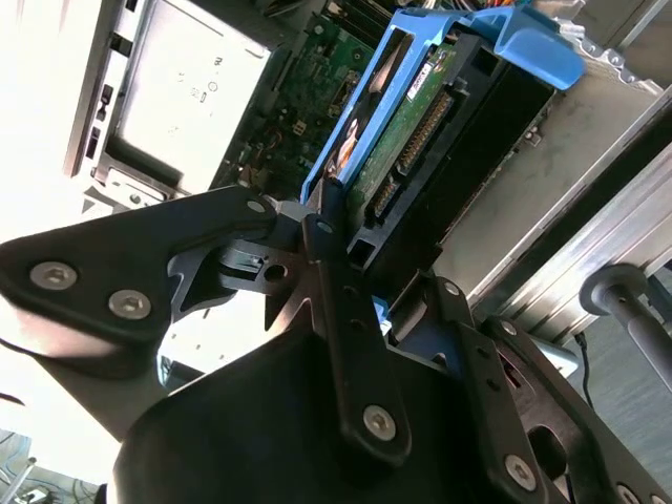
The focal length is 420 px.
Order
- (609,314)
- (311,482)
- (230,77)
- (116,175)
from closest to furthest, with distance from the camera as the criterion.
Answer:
(311,482) < (230,77) < (116,175) < (609,314)

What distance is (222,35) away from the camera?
26.8cm

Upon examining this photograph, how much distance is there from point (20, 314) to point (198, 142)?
0.870ft

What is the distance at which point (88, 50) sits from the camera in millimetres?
264

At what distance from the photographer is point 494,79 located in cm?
10.9

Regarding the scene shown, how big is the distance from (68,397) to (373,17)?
39.3cm

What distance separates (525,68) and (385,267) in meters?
0.07

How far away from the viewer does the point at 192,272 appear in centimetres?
9.5

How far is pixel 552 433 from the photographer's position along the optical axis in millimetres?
98

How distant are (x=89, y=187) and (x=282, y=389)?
1.762 feet

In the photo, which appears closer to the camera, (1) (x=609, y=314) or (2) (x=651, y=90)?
(2) (x=651, y=90)

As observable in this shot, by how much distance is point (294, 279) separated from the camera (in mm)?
114

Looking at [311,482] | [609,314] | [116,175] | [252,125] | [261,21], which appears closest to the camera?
[311,482]

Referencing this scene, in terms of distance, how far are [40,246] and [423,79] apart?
0.375 ft

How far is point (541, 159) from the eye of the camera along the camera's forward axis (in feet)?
1.31

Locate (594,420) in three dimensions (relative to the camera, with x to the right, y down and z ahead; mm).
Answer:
(61, 40, 96)

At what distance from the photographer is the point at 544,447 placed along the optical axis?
0.323 ft

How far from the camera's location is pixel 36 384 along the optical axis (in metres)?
0.07

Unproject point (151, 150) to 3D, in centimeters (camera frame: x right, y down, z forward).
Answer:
(-13.8, -7.4, 31.1)

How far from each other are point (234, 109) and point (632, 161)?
0.28 meters

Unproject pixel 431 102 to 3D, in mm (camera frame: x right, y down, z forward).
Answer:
(28, -43, 120)

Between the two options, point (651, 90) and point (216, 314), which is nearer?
point (651, 90)

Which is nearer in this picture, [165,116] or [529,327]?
[165,116]
